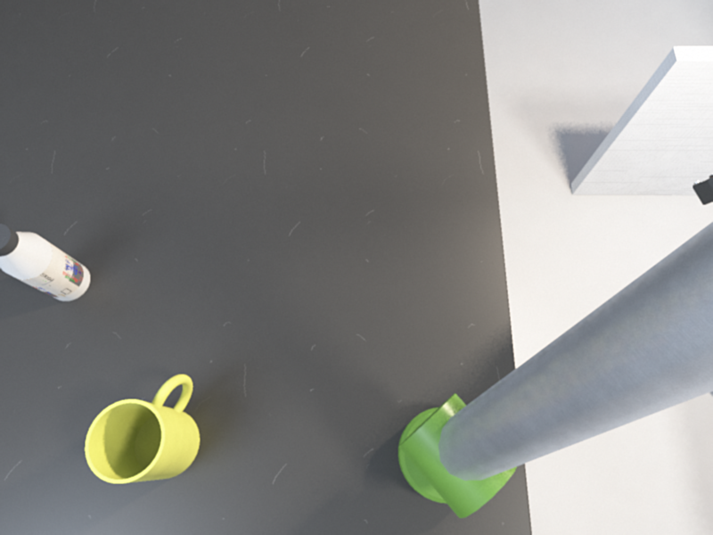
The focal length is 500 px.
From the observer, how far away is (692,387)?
198 mm

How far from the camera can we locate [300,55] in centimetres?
73.6

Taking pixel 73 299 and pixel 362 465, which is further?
pixel 73 299

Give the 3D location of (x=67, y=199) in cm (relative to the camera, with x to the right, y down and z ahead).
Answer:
(-38.1, -9.0, 65.8)

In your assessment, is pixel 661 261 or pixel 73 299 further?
pixel 73 299

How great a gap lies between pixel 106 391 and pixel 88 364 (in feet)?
0.14

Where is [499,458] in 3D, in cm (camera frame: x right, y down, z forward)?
(9.7, 12.9, 33.8)

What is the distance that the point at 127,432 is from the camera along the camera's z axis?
52.5cm

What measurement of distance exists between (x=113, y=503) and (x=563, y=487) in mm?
1019

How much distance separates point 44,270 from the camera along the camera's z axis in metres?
0.54

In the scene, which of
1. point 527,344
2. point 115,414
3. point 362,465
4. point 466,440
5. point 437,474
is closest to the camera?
point 466,440

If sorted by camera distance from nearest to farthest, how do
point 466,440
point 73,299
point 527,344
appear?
point 466,440 → point 73,299 → point 527,344

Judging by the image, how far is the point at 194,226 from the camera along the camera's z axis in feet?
2.10

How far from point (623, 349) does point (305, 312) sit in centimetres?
42.4

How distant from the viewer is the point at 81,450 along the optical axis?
54.6cm

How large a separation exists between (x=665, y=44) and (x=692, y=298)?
186.4 centimetres

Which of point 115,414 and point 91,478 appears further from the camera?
point 91,478

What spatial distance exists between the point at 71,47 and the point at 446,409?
2.462ft

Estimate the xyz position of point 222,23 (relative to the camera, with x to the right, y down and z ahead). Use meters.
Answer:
(-0.204, -0.371, 0.761)

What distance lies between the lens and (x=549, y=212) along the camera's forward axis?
1427 mm

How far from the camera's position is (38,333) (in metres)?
0.59

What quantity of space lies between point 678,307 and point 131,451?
532mm

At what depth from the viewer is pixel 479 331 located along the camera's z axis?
0.58 metres
